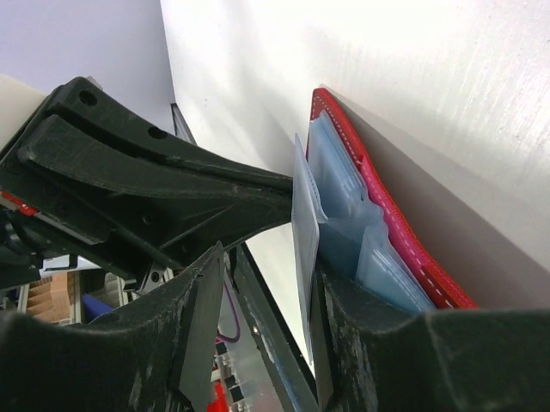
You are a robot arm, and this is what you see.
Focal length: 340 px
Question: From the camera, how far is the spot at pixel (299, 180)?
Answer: 13.7 centimeters

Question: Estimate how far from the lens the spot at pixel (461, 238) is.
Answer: 9.8 centimeters

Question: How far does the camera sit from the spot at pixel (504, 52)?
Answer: 7.5 centimeters

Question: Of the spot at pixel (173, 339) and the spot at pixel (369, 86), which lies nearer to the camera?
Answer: the spot at pixel (173, 339)

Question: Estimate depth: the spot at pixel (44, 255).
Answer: 19.5 centimeters

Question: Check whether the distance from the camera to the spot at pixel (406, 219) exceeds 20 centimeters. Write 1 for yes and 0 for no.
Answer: 0

